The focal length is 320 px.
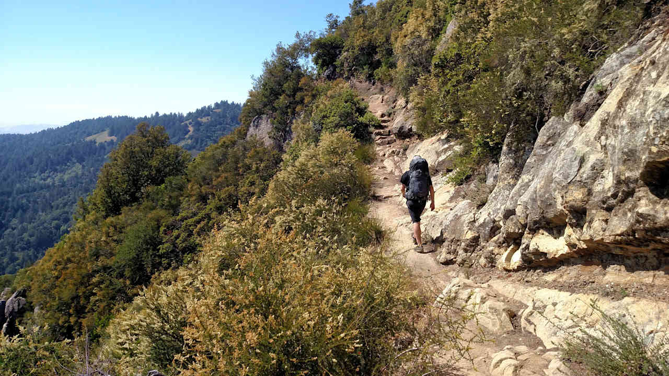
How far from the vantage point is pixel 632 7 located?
13.8ft

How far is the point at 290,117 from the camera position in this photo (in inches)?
1083

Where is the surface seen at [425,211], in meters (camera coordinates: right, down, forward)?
(2.04, 0.53, 7.26)

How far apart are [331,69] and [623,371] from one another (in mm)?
28925

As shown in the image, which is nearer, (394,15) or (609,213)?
(609,213)

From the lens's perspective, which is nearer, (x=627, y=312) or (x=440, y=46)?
(x=627, y=312)

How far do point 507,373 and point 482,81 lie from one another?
17.4 feet

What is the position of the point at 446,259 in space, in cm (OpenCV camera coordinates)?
(184, 118, 532)

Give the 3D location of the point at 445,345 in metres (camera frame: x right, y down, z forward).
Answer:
(0.92, 1.31, 2.69)

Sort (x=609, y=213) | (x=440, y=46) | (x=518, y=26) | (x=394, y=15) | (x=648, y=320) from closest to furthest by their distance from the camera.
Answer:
(x=648, y=320) < (x=609, y=213) < (x=518, y=26) < (x=440, y=46) < (x=394, y=15)

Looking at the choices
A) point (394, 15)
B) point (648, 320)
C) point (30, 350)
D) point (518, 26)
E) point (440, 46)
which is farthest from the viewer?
point (394, 15)

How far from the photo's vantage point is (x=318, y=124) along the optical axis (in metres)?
16.2

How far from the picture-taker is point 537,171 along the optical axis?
4340 mm

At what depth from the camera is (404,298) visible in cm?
306

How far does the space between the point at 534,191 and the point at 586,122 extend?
100 centimetres

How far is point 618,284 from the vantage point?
2988 millimetres

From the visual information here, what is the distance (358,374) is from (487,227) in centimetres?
317

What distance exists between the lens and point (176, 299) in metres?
3.73

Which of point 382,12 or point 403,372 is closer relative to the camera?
point 403,372

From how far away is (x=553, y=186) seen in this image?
12.1ft

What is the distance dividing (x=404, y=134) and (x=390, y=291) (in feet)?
34.6

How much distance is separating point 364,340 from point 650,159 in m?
2.81

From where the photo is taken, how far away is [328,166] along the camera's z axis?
9438mm
